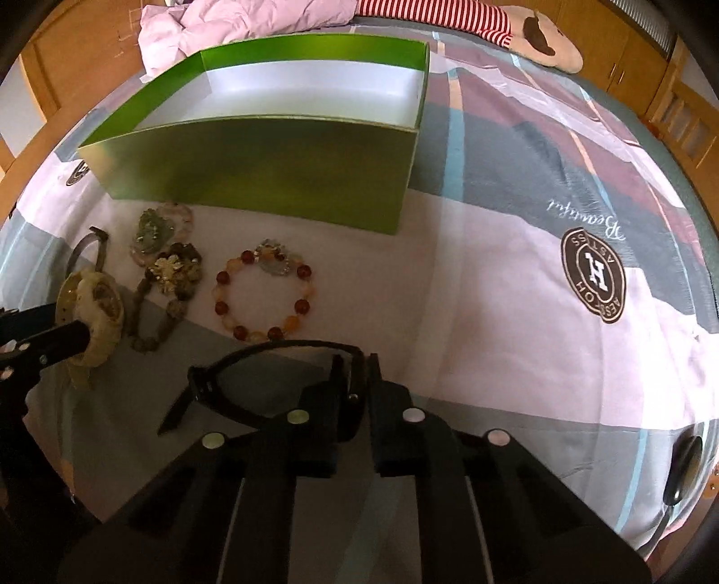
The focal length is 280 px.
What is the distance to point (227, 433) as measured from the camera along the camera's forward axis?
112 millimetres

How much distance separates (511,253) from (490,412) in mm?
100

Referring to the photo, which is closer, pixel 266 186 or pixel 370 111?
pixel 266 186

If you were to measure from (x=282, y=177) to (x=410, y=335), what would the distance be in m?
0.106

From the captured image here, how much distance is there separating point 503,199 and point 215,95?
0.353 meters

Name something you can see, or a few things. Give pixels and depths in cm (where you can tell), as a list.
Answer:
- pink quilt (242,17)
- brown bead bracelet (173,274)
- cream watch (96,309)
- open green box (252,162): 12.8 cm
- striped plush toy (539,32)
- black wristband (252,354): 12.9 cm

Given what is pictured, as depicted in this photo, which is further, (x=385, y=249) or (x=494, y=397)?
(x=385, y=249)

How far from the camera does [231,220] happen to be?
165mm

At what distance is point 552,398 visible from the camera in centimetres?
12.0

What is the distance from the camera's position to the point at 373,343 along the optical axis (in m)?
0.134

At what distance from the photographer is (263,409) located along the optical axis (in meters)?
0.119

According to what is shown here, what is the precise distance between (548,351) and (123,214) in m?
0.336

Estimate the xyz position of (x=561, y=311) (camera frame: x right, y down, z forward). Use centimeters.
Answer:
(13.3, 1.2, 14.3)

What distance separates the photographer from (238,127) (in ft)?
0.351

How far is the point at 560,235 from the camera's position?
0.554 ft

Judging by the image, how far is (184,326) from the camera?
13.5cm

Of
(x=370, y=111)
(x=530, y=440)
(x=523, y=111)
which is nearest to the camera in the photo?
(x=530, y=440)

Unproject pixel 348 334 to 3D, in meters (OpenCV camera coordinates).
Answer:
(-0.004, 0.021, 0.136)
